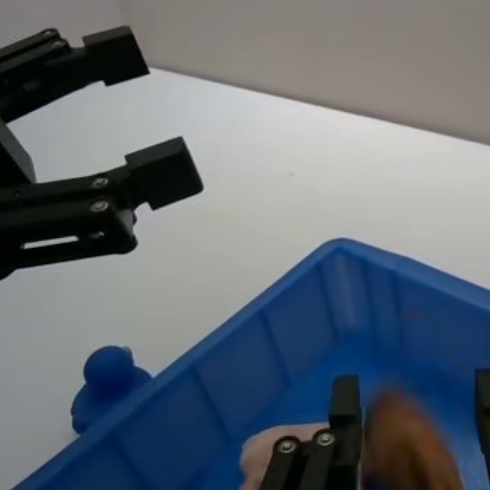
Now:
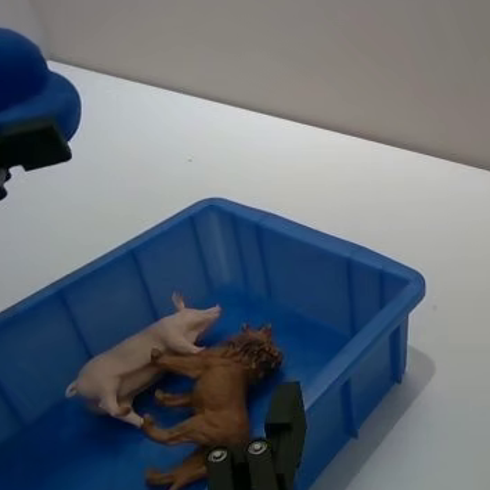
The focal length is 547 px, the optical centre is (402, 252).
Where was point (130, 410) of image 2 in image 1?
out of view
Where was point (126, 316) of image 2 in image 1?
[257, 380]
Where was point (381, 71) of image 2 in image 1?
out of view
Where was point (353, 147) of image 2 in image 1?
[465, 152]
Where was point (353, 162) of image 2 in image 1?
[467, 171]
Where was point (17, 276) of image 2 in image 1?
[132, 316]
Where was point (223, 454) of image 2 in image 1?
on the gripper
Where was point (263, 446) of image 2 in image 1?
on the gripper
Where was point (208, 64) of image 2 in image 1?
[300, 64]
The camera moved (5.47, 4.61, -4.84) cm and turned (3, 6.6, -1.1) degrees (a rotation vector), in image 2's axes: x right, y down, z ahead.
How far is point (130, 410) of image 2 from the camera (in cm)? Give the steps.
In image 1: out of view, so can't triangulate
Depth ≈ 30.2 cm
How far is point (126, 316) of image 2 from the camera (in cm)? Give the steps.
In image 1: (257, 380)
Lens distortion: small
Without the rotation = (257, 380) rotated by (-3, -6.6, 1.1) degrees = (182, 413)
Shift in y = 413 - 316 = 97 px
Pixels from centre = 413 - 252 = 161 px
Depth = (focal length * move down - pixels from centre * move ahead) / shift = (547 * 4.61 - 161 * (-4.84)) / 97 = (2521.67 - (-779.24)) / 97 = 3300.91 / 97 = 34.0 cm
